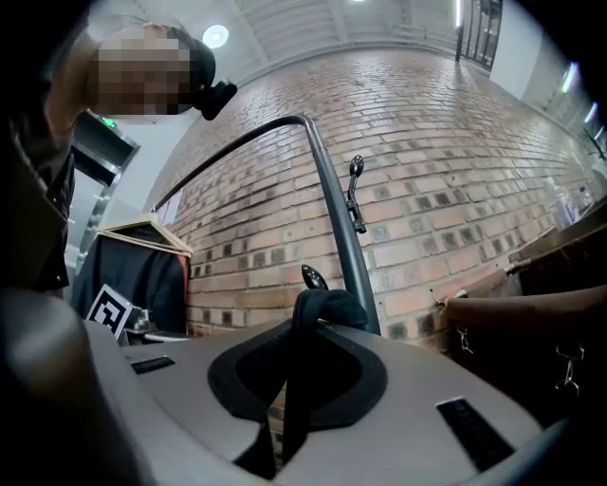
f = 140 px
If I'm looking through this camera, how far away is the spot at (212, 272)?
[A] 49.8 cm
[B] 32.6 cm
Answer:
A
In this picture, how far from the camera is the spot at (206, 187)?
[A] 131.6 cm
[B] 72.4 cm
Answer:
B
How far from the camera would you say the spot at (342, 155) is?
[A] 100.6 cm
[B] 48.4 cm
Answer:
B
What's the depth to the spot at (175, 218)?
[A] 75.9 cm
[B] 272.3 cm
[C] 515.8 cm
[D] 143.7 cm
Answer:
A
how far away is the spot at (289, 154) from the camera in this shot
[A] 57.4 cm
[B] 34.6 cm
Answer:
A
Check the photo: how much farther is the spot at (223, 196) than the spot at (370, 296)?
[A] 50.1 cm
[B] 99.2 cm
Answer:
A
